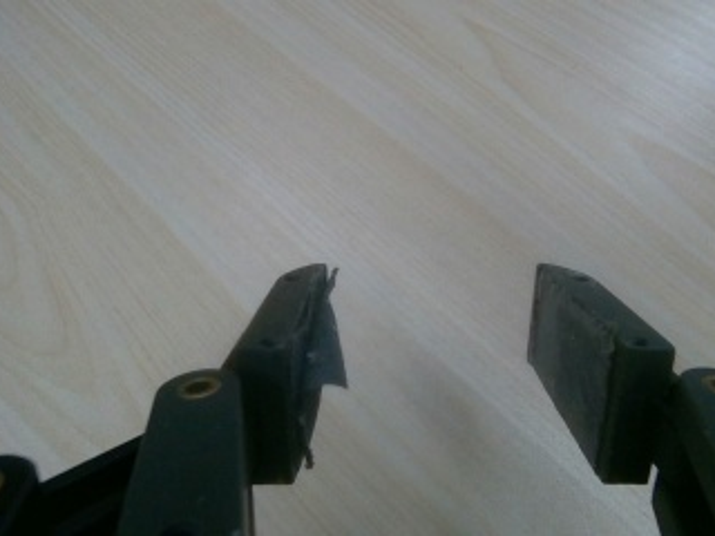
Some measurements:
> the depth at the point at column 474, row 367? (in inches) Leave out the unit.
5.7
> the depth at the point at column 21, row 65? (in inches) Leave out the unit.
8.0
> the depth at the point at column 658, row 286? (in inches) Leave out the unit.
6.0
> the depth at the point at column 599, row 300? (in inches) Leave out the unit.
3.2
